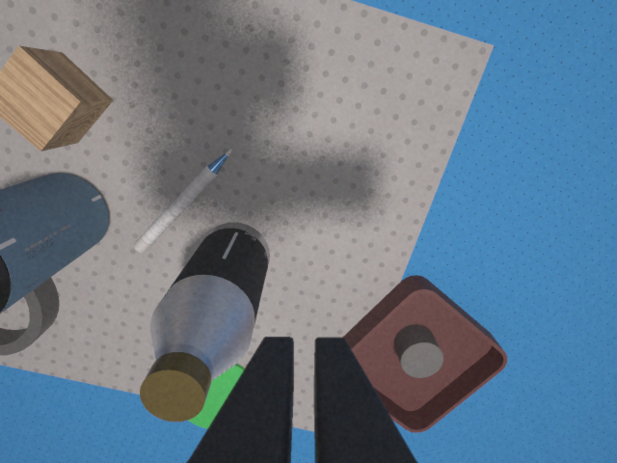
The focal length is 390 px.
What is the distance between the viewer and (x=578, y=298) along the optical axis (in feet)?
1.155

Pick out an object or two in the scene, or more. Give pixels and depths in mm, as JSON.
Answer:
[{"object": "cube", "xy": [48, 97], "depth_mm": 252}, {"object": "can", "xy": [45, 230], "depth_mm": 247}, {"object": "bottle", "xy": [205, 320], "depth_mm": 206}, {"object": "tray", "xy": [453, 340], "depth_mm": 363}, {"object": "pen", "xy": [180, 204], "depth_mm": 311}, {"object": "cylinder", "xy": [418, 351], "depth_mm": 334}]

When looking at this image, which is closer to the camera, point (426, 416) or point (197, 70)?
point (197, 70)

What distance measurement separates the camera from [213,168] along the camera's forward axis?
0.993 feet

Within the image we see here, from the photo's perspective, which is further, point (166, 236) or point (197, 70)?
point (166, 236)

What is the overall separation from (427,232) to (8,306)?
0.969ft

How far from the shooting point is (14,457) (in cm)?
41.7

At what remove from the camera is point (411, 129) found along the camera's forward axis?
302 mm

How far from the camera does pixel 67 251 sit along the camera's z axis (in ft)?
0.883

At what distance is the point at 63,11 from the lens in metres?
0.275

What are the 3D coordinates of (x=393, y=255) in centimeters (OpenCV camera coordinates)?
(7.3, 2.0, 33.8)

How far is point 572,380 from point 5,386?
1.819 feet

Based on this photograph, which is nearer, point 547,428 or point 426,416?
point 426,416

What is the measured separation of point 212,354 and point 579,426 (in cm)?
40.8

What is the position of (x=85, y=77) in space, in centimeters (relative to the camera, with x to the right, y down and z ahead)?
(-16.2, -11.1, 28.4)

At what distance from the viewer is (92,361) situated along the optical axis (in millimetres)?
375

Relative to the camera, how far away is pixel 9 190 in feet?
0.835

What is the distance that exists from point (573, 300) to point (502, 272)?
0.240 feet
